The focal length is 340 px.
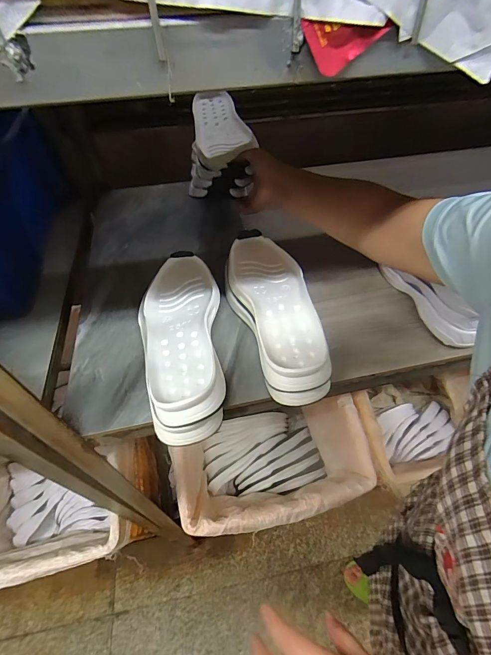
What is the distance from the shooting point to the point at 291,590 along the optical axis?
1.063 m

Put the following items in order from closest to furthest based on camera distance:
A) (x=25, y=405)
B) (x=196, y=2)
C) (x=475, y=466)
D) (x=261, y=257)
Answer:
(x=196, y=2) < (x=475, y=466) < (x=25, y=405) < (x=261, y=257)

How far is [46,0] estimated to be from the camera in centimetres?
15.4

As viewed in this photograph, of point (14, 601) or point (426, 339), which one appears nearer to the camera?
point (426, 339)

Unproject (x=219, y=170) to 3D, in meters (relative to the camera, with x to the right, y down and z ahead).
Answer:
(-0.044, -0.273, 0.598)

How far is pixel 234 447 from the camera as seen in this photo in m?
1.099

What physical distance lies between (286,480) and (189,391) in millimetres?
816

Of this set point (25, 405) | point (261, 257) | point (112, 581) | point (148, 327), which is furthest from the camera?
point (112, 581)

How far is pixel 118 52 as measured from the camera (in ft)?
0.555

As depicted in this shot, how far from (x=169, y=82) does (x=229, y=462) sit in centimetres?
106.1

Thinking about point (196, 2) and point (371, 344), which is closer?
point (196, 2)

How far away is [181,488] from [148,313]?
1.599ft

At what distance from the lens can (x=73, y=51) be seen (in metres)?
0.167

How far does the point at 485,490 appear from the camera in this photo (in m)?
0.208

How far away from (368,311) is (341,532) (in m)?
0.985

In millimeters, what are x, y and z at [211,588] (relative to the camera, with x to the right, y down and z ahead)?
(-110, 861, 1087)

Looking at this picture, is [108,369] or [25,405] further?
[108,369]

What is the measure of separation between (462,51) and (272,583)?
1.345m

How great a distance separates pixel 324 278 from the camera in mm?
601

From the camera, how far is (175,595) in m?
1.083

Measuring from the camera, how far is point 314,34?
0.173 m

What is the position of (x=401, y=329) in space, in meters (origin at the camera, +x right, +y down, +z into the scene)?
(0.247, 0.005, 0.514)

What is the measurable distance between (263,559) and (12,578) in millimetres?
738
